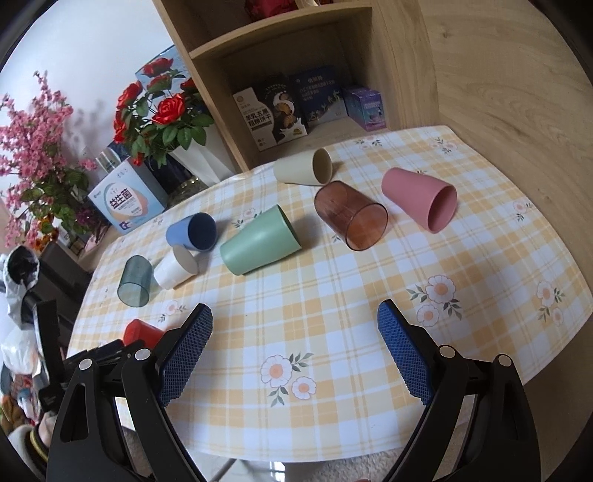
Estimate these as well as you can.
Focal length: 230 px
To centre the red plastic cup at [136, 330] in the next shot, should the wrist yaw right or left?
left
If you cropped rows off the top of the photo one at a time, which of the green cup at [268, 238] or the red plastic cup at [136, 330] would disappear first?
the green cup
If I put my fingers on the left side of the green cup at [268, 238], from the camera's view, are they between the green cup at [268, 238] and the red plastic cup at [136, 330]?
yes
